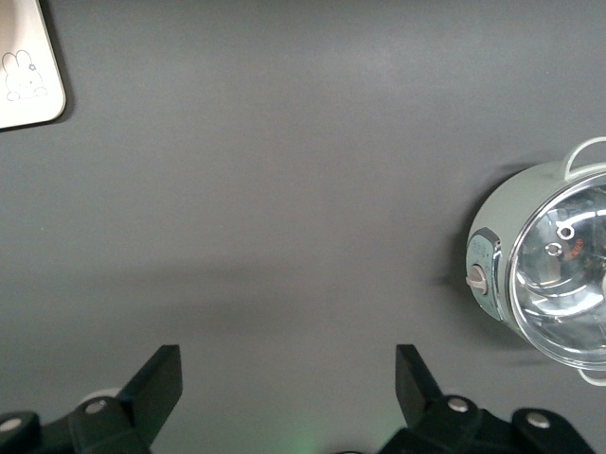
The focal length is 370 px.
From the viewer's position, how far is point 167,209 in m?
0.546

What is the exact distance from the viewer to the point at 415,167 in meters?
0.521

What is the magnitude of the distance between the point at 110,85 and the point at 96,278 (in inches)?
11.52

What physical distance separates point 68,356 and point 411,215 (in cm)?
60.1

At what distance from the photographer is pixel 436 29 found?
0.480 metres

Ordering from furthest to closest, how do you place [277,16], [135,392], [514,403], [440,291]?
[514,403]
[440,291]
[277,16]
[135,392]

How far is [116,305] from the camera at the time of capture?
0.584 m

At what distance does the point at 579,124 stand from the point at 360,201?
0.320 metres

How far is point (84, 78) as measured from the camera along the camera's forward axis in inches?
19.97

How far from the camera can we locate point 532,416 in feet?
0.321

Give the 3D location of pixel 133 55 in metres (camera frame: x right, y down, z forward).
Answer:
(-0.237, -0.238, 0.499)

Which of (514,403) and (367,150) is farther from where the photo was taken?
(514,403)

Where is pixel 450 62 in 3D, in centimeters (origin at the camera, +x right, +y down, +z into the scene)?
(19.5, -22.3, 48.9)

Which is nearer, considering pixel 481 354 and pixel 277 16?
pixel 277 16

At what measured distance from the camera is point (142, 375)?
0.126 m

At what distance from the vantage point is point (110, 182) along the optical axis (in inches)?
21.22

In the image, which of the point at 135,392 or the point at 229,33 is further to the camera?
the point at 229,33

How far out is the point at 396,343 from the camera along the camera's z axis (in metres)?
0.584

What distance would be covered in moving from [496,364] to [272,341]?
36.4 centimetres

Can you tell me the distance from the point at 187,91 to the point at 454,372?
0.594 m

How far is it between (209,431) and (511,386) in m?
0.514

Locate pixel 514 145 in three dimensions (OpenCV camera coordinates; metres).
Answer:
(0.294, -0.117, 0.511)

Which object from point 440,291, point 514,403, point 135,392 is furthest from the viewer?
point 514,403
